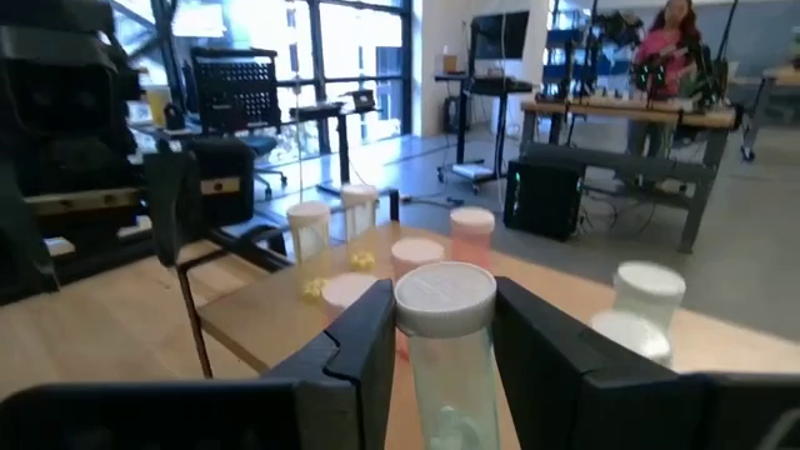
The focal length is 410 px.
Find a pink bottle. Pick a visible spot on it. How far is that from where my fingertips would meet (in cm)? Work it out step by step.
Where the fingertips would meet: at (447, 293), depth ≈ 10.9 cm
Pink bottle: at (470, 219), depth ≈ 24.1 cm
Ahead = object depth - fingertip depth = 24.1 - 10.9 = 13.2 cm
Right of the fingertips ≈ 2.6 cm
Down from the fingertips ≈ -2.2 cm
Straight-line distance = √(ahead² + right² + down²) = √(13.2² + 2.6² + (-2.2)²) = 13.6 cm
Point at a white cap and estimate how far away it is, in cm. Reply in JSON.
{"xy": [445, 291], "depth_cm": 9.7}
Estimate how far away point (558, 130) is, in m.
3.310
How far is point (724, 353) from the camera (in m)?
0.222
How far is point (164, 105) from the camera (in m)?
2.138
